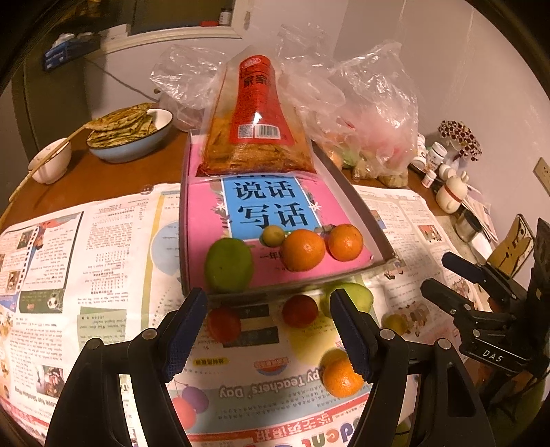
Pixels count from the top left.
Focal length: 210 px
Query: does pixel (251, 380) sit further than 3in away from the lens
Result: yes
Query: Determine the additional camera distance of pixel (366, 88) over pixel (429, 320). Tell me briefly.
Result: by 2.2in
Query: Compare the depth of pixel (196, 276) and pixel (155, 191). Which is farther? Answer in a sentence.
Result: Pixel (155, 191), it's more distant.
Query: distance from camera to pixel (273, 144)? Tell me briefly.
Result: Around 11.2in.
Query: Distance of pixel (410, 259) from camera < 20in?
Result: yes
